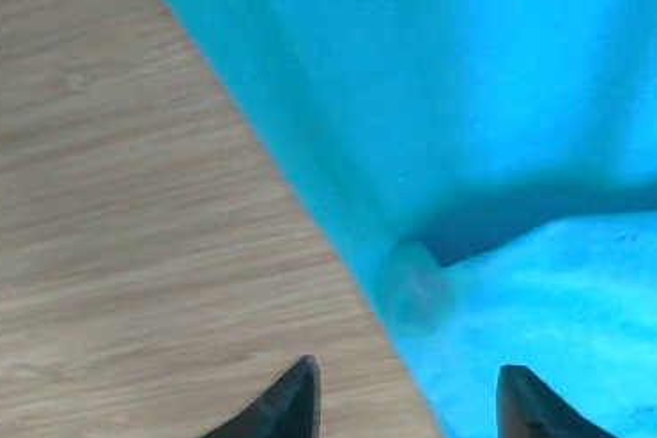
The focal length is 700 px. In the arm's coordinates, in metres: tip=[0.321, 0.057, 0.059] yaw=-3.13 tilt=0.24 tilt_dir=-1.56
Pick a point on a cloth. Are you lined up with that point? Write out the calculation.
Cloth: at (633, 128)
Spot straight below the gripper: (413, 296)
Error right in the picture ≈ 0.051 m
Error up in the picture ≈ 0.036 m
Picture right, in the arm's axes = (cos(yaw), sin(yaw)) = (cos(-3.13), sin(-3.13)) = (-1.000, -0.012)
Picture up, in the arm's axes = (-sin(yaw), cos(yaw)) = (0.012, -1.000)
Move = error right × picture right + error up × picture up = 0.051 × (-1.000, -0.012) + 0.036 × (0.012, -1.000) = (-0.051, -0.037) m
Goal = tip + move = (0.321, 0.057) + (-0.051, -0.037) = (0.270, 0.020) m
Distance to move = √((-0.051)² + (-0.037)²) = 0.063 m
Lined up (within 0.02 m)? 0.063 ≥ 0.02, so no
